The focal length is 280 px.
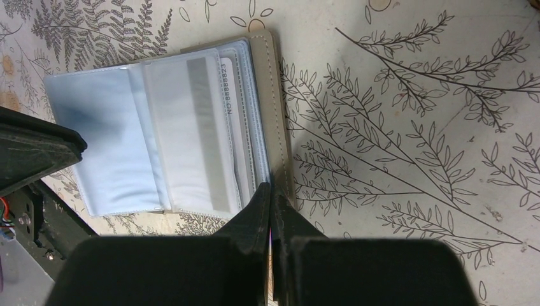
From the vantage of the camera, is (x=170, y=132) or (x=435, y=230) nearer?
(x=435, y=230)

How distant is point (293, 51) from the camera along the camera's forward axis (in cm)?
13.2

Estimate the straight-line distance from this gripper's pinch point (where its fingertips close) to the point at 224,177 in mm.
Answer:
28

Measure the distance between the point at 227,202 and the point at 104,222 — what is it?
0.161m

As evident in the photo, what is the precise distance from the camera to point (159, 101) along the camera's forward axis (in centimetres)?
16.5

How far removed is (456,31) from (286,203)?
0.092 metres

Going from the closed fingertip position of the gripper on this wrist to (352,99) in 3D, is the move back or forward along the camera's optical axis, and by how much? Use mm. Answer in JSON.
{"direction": "back", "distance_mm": 24}

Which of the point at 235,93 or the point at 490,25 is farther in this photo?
the point at 235,93

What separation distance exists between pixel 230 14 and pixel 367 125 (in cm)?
9.0

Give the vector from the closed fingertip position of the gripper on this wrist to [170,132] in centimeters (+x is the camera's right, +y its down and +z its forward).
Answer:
(-6.1, -3.2, 1.8)

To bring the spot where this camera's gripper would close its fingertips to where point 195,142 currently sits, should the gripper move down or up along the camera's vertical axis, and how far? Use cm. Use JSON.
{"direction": "up", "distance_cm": 2.6}

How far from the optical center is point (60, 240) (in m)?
0.302

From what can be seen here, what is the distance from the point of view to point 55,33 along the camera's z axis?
0.214 metres

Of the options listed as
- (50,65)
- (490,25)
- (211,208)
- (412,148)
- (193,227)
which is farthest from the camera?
(50,65)

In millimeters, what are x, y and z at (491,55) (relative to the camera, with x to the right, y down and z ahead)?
(80, -37, 99)

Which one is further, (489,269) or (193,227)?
(193,227)

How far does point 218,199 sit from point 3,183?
112 mm

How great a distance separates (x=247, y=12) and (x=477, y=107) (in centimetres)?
11.1

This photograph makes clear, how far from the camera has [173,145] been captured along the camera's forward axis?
0.554 feet

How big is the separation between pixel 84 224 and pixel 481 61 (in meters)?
0.330

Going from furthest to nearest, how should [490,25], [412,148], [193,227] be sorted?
[193,227] → [412,148] → [490,25]

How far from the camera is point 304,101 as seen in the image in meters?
0.136

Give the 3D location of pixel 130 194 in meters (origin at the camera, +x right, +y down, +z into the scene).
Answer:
(-0.098, 0.026, 0.188)

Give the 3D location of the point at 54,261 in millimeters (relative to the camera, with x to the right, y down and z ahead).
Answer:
(-250, 120, 312)

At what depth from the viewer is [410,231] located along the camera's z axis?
0.129m

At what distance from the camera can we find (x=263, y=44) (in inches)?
5.28

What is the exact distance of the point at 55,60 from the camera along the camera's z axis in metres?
0.223
